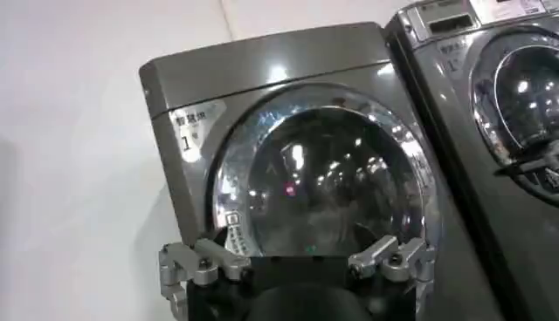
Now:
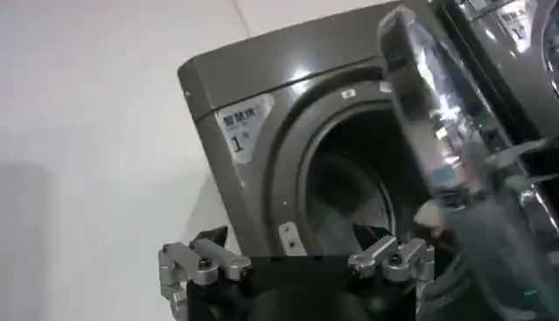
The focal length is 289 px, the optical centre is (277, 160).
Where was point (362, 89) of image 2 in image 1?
[309, 100]
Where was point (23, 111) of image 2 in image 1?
out of view
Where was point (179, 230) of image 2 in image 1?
[142, 218]
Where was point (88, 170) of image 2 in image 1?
[54, 150]
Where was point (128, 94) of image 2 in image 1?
[102, 79]
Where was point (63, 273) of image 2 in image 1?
[19, 249]
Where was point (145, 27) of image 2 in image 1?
[124, 13]
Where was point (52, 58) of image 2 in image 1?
[24, 34]
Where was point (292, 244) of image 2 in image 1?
[228, 236]
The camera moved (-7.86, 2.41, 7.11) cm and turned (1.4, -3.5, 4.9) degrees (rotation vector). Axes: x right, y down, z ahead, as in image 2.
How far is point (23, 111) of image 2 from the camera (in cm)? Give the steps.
Same point in image 1: out of view, so can't triangulate
Estimated depth: about 125.5 cm
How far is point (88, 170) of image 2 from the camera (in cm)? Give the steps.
Same point in image 1: (54, 150)
Lens distortion: small
Without the rotation = (54, 150) rotated by (-1.4, 3.5, -4.9) degrees = (81, 175)
Parallax in x = 81 - 88 = -7 px, too small to triangulate
Estimated depth: about 120.9 cm
